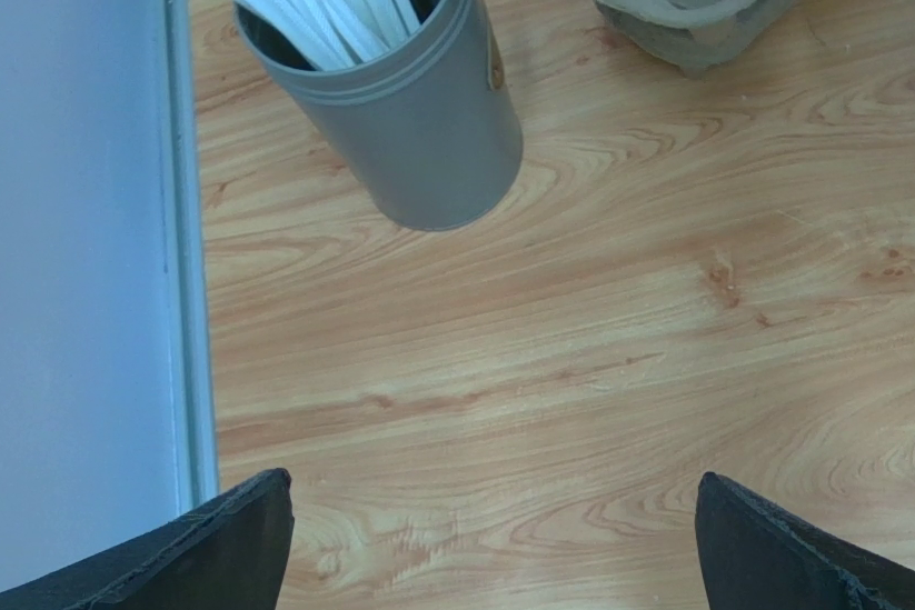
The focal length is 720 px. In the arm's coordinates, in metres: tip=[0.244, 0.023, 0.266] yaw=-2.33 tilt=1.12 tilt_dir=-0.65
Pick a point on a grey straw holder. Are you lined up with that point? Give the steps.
Grey straw holder: at (414, 113)
Going straight down, the gripper lands at: (599, 544)
Offset right in the image ~ -0.073 m
Offset up in the image ~ 0.194 m
Image right, in the arm's axes = (cos(yaw), sin(yaw)) = (cos(-2.33), sin(-2.33)) = (-0.688, -0.725)
Image up, in the arm's axes = (-sin(yaw), cos(yaw)) = (0.725, -0.688)
Move = offset right * image right + offset up * image up = -0.073 * (-0.688, -0.725) + 0.194 * (0.725, -0.688) = (0.191, -0.081) m
New position = tip + move = (0.244, 0.023) + (0.191, -0.081) = (0.435, -0.058) m
Distance to move = sqrt(0.191**2 + (-0.081)**2) = 0.207 m
Lined up (within 0.02 m)? 0.207 >= 0.02, so no
